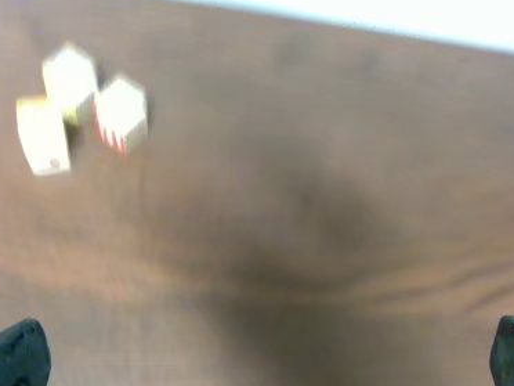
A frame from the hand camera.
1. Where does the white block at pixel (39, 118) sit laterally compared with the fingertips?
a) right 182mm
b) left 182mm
b) left 182mm
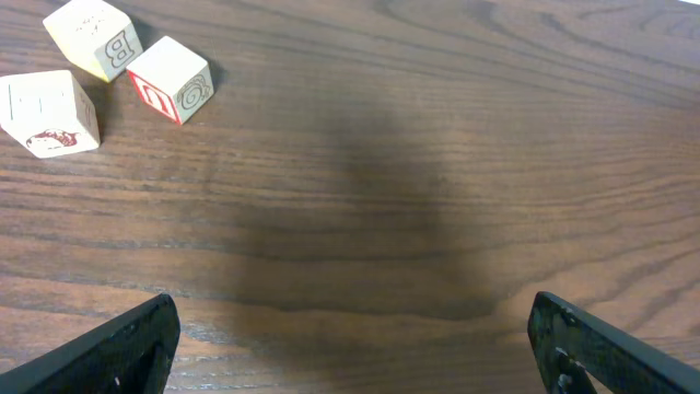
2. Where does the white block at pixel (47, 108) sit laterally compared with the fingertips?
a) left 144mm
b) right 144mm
a) left 144mm
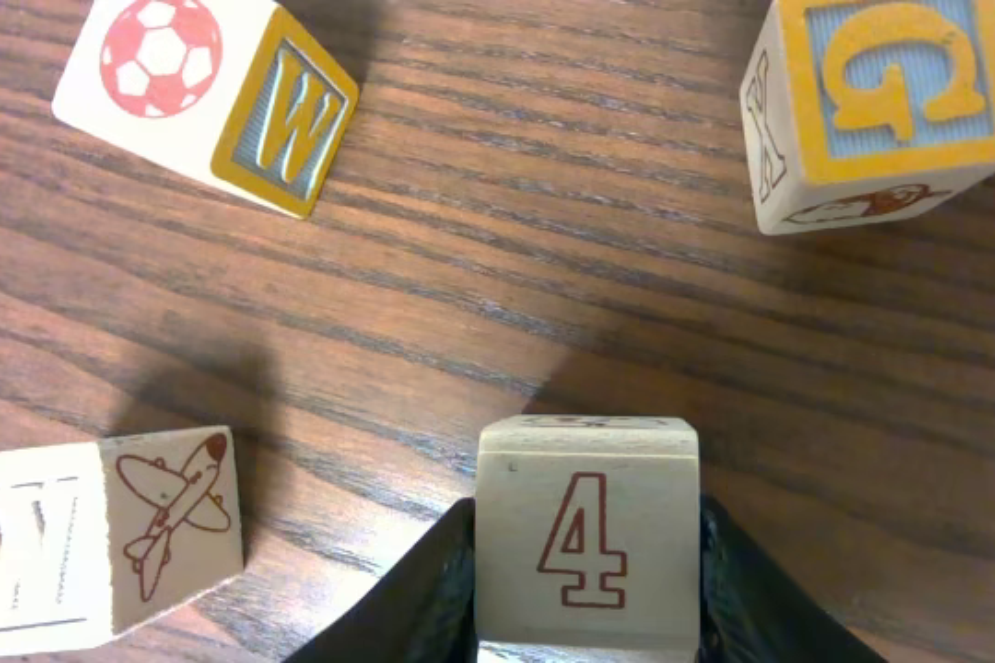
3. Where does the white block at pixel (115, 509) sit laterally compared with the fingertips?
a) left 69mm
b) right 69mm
a) left 69mm
